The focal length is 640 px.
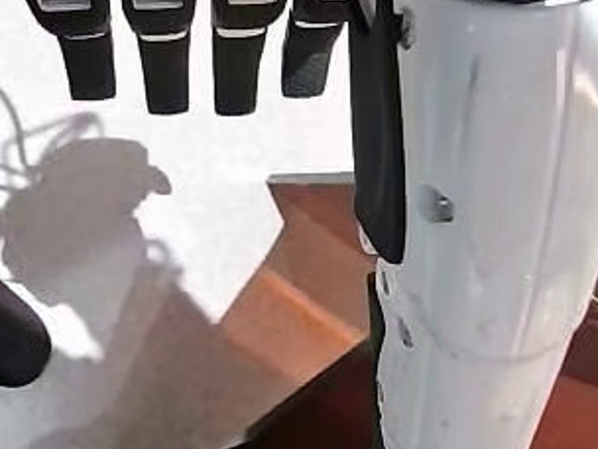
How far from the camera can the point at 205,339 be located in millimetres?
548

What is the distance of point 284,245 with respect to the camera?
1.910ft

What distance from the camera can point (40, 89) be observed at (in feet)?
1.638

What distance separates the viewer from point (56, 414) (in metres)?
0.494

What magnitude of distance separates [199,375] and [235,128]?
216 millimetres

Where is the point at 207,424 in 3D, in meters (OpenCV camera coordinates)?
(-0.079, 0.165, 0.544)

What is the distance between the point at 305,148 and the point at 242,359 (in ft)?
0.648

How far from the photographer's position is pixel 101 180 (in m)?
0.517

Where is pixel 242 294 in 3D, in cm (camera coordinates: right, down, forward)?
(-5.1, 6.1, 56.4)

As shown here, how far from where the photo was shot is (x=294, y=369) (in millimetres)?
580

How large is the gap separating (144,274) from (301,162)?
178 mm

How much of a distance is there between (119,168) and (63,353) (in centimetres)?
15.7

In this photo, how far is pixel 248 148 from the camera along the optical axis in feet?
1.880

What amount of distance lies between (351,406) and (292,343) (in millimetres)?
282

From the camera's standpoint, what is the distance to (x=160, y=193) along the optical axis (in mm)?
538

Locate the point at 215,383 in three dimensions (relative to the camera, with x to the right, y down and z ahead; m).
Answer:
(-0.073, 0.133, 0.549)

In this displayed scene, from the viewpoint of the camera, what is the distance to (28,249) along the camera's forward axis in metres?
0.490

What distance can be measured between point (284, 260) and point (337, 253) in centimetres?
5.3
